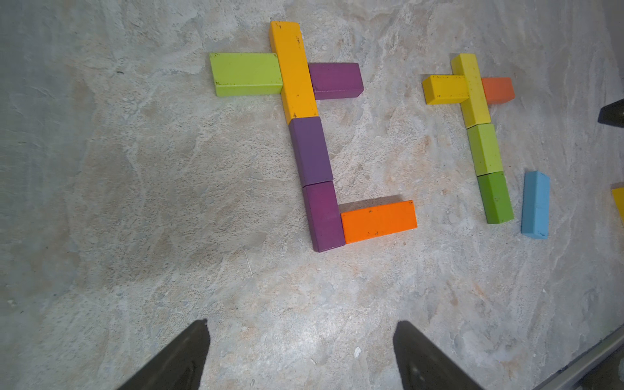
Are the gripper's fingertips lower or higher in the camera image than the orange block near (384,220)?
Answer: Lower.
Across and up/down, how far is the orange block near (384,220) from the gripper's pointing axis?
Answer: Right 8.1 cm, down 2.3 cm.
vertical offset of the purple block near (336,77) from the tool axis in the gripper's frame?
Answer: Up 9.6 cm.
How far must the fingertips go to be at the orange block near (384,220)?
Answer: Approx. 15.1 cm.
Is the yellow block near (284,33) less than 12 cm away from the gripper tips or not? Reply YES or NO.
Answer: NO.
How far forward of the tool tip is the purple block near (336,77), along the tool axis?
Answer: Approx. 18.6 cm.
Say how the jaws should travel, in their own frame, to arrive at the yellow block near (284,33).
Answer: Left 1.8 cm, up 13.0 cm, forward 18.9 cm.
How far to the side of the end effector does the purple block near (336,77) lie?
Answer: Right 3.3 cm.
